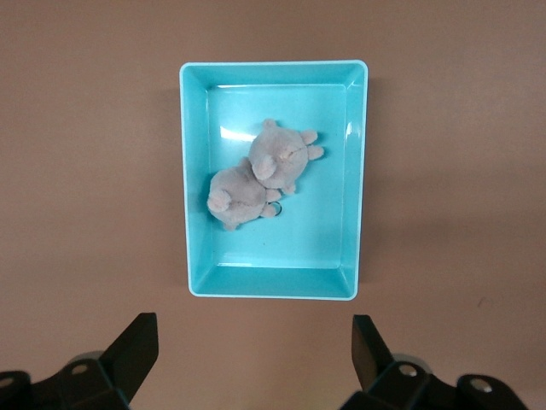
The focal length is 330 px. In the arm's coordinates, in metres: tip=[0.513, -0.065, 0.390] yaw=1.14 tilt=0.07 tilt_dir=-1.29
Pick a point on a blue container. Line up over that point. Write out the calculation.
Blue container: pixel (299, 254)
Spot straight below the gripper: (282, 214)
Offset right in the image ≈ 0.027 m
Offset up in the image ≈ -0.070 m
Image right, in the arm's axes = (cos(yaw), sin(yaw)) = (cos(1.14), sin(1.14)) = (0.418, 0.909)
Image up, in the arm's axes = (-sin(yaw), cos(yaw)) = (-0.909, 0.418)
Move = offset right · image right + offset up · image up = 0.027 · (0.418, 0.909) + (-0.070) · (-0.909, 0.418) = (0.075, -0.005) m
New position = tip + move = (0.513, -0.065) + (0.075, -0.005) = (0.588, -0.070) m
Distance to move = √(0.075² + (-0.005)²) = 0.075 m
Lined up before moving (within 0.02 m)? 0.075 ≥ 0.02, so no
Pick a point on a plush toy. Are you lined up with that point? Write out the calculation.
Plush toy: pixel (281, 153)
Spot straight below the gripper: (282, 214)
Offset right in the image ≈ 0.004 m
Offset up in the image ≈ 0.097 m
Image right, in the arm's axes = (cos(yaw), sin(yaw)) = (cos(1.14), sin(1.14)) = (0.418, 0.909)
Image up, in the arm's axes = (-sin(yaw), cos(yaw)) = (-0.909, 0.418)
Move = offset right · image right + offset up · image up = 0.004 · (0.418, 0.909) + 0.097 · (-0.909, 0.418) = (-0.087, 0.044) m
New position = tip + move = (0.513, -0.065) + (-0.087, 0.044) = (0.426, -0.021) m
Distance to move = √((-0.087)² + 0.044²) = 0.097 m
Lined up (within 0.02 m)? 0.097 ≥ 0.02, so no
